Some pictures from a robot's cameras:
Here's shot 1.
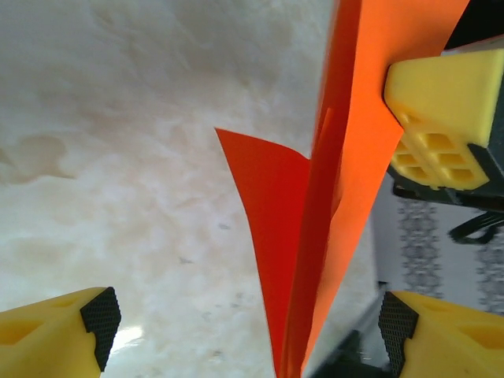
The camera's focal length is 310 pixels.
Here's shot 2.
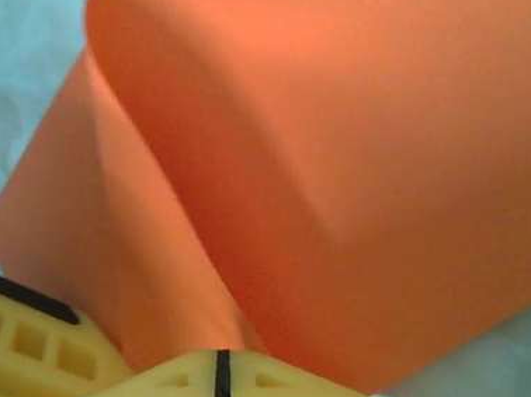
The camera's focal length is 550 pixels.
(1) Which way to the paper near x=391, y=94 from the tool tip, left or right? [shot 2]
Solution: Right!
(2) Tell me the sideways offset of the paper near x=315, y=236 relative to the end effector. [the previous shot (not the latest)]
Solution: It's 0.021 m to the right.
